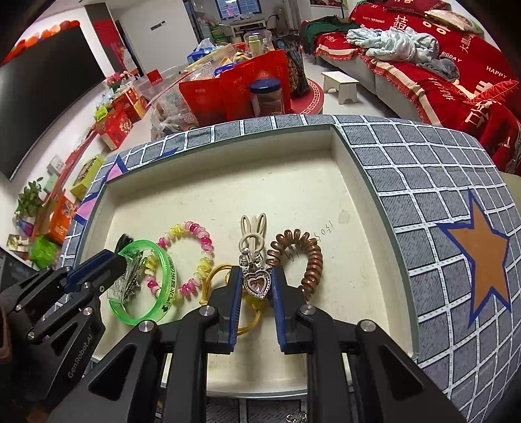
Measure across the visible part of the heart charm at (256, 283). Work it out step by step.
Real span ≈ 1.8 cm
Opposite edges: (256, 270), (256, 297)
Span in pixels = 297 − 270 = 27 px
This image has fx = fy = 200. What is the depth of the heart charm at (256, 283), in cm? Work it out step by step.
Distance = focal length × real span / span in pixels = 200 × 1.8 / 27 = 13.3 cm
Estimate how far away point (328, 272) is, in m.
0.14
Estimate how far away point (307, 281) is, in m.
0.12
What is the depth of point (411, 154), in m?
0.18
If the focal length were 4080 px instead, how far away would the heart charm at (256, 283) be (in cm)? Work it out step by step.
Distance = focal length × real span / span in pixels = 4080 × 1.8 / 27 = 272.0 cm
